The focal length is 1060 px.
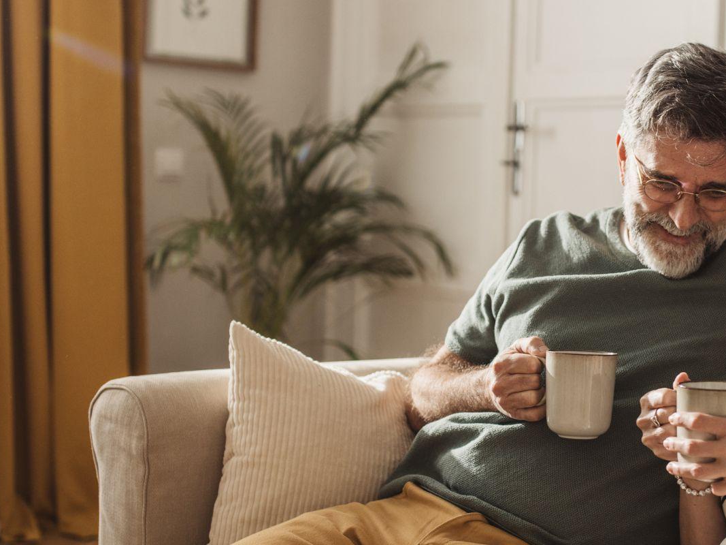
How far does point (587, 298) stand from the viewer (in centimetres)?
163

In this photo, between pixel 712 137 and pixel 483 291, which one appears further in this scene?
pixel 483 291

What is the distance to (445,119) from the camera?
3712 mm

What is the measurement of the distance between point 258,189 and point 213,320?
520 mm

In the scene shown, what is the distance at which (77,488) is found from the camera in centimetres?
309

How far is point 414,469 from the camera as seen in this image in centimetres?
170

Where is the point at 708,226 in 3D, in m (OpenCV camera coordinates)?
(0.52, -0.07, 1.55)

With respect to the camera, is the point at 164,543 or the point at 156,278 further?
the point at 156,278

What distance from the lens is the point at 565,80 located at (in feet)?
10.8

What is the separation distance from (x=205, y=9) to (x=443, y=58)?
826 millimetres

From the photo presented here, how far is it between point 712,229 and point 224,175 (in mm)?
2108

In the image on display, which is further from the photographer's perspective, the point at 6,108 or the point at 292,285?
the point at 292,285

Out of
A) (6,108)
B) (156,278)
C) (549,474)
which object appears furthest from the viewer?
(156,278)

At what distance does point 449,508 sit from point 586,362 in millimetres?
377

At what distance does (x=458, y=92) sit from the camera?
3.64 metres

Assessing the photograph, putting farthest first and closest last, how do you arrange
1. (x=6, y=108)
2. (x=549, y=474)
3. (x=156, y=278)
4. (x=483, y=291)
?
1. (x=156, y=278)
2. (x=6, y=108)
3. (x=483, y=291)
4. (x=549, y=474)

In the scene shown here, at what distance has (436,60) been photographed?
3.73 meters

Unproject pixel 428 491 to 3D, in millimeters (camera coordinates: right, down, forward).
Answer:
(101, 337, 1630)

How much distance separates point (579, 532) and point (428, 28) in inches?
102

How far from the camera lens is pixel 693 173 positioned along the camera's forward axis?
5.04ft

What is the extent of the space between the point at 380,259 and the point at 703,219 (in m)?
2.19

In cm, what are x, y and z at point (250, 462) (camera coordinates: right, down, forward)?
(-17, 29, 163)

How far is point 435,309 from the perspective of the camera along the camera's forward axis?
376cm
